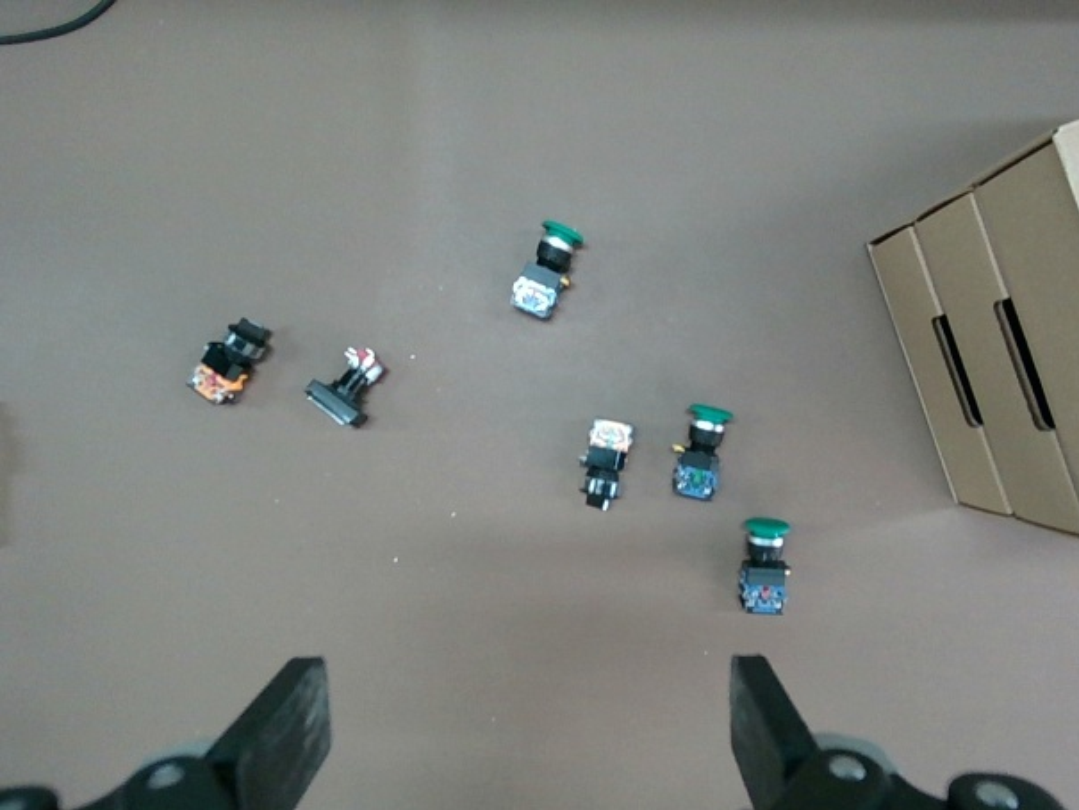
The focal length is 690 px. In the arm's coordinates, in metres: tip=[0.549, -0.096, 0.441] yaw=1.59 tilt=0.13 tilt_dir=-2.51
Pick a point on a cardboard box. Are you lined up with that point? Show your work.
Cardboard box: pixel (1031, 254)
Spot straight below the gripper: (595, 495)
Error right in the picture ≈ 0.257 m
Error up in the picture ≈ 0.153 m
Picture right, in the arm's axes = (cos(yaw), sin(yaw)) = (cos(1.59), sin(1.59)) = (-0.019, 1.000)
Picture up, in the arm's axes = (-sin(yaw), cos(yaw)) = (-1.000, -0.019)
Move = error right × picture right + error up × picture up = 0.257 × (-0.019, 1.000) + 0.153 × (-1.000, -0.019) = (-0.158, 0.254) m
New position = tip + move = (0.549, -0.096) + (-0.158, 0.254) = (0.391, 0.158) m
Distance to move = √((-0.158)² + 0.254²) = 0.299 m
Lined up (within 0.02 m)? 0.299 ≥ 0.02, so no
